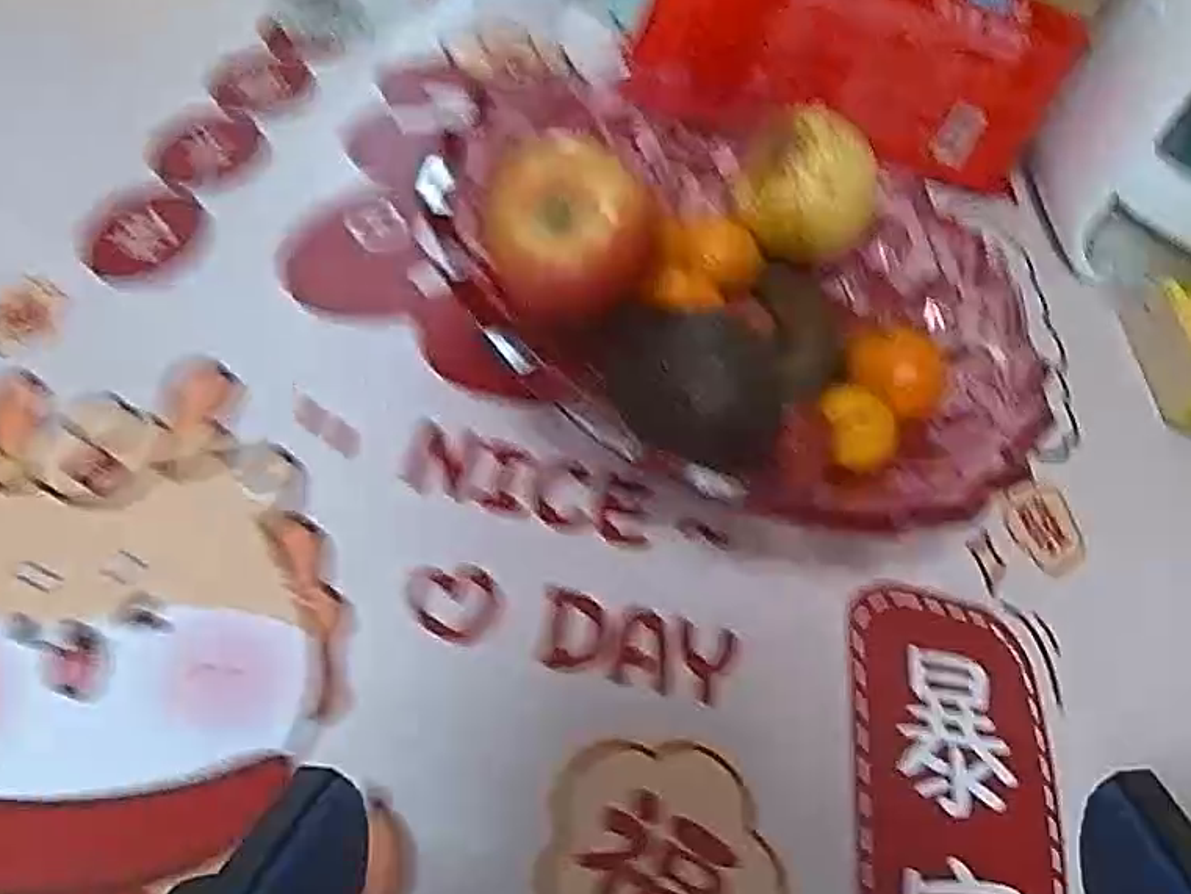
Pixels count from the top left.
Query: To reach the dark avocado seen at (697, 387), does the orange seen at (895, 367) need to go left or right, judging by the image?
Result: Left.
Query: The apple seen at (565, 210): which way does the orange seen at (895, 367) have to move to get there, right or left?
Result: Left.
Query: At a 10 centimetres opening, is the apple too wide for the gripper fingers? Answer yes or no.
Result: No.
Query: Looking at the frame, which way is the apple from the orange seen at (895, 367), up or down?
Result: Up.
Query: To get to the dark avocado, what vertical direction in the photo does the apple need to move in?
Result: Down.
